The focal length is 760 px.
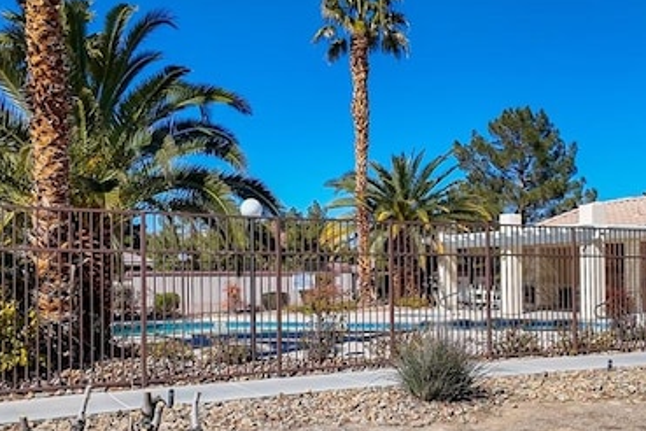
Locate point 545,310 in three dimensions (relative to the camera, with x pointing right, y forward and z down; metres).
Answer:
(5.03, 16.91, 2.16)

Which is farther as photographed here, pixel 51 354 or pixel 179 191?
pixel 179 191

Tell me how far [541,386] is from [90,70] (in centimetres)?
1152

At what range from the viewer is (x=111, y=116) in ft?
55.4

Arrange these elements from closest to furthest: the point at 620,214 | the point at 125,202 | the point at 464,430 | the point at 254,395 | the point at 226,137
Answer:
the point at 464,430 → the point at 254,395 → the point at 125,202 → the point at 226,137 → the point at 620,214

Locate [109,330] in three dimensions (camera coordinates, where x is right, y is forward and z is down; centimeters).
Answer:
(-347, 1250, 188)

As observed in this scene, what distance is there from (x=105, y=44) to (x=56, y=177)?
5.48 metres

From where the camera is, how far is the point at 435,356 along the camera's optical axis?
379 inches

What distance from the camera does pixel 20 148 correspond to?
15738 mm

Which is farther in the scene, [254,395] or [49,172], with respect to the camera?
[49,172]

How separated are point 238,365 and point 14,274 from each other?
12.2 feet

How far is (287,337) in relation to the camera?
14.2 meters

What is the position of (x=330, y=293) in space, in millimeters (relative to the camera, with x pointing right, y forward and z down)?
(132, 13762, 1419)

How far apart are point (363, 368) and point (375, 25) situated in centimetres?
2210

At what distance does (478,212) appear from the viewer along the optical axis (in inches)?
1244

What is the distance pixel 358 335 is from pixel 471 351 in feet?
7.13

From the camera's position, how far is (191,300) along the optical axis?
39.6 ft

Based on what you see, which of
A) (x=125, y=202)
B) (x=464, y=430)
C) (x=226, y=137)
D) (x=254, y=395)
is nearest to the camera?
(x=464, y=430)

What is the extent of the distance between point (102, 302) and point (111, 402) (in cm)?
262

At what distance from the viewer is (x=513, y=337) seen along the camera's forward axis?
14.7 metres

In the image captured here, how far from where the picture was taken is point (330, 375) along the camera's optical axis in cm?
1178

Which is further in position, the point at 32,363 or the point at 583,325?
the point at 583,325

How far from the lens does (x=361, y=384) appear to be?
10.9 metres
